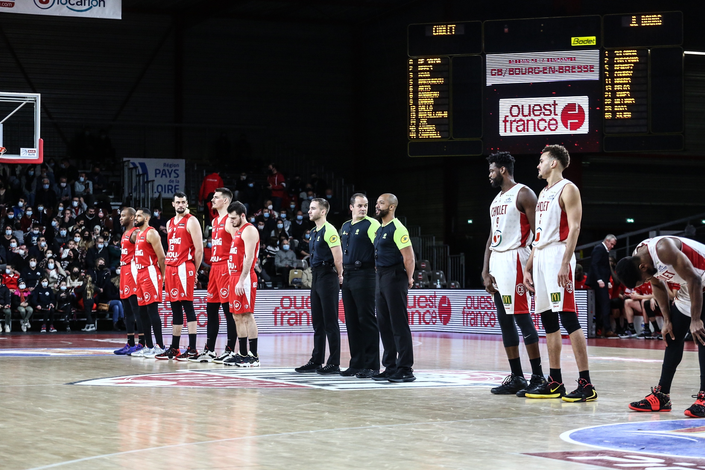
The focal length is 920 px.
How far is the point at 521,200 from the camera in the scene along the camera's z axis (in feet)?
28.7

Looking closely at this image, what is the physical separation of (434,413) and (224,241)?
5.39 metres

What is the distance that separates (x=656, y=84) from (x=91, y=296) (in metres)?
13.0

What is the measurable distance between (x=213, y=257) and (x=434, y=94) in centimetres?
984

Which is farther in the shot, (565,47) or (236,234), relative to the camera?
(565,47)

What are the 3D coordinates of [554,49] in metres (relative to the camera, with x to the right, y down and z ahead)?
(4.38, -4.03, 20.06)

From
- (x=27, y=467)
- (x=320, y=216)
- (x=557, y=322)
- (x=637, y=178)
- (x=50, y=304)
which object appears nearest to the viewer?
(x=27, y=467)

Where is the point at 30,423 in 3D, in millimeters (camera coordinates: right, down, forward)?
(-2288, 1338, 6571)

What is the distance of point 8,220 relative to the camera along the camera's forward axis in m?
22.6

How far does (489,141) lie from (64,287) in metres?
9.74

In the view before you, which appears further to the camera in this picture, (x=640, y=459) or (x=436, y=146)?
(x=436, y=146)

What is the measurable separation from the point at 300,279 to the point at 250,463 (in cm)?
1709

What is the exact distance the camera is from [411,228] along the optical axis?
29544mm

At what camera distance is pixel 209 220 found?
26.5m

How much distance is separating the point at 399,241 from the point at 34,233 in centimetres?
1432

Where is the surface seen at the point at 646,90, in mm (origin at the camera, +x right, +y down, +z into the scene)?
(6286, -3077, 19731)

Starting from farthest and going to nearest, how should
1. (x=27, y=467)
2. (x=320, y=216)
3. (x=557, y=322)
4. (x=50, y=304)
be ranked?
(x=50, y=304) > (x=320, y=216) > (x=557, y=322) > (x=27, y=467)

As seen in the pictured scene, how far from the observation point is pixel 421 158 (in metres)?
30.4

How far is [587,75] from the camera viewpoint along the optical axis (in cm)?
1997

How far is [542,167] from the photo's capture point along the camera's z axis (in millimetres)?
8483

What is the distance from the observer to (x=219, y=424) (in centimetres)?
655

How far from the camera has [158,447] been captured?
5632 mm

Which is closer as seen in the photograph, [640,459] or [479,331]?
[640,459]
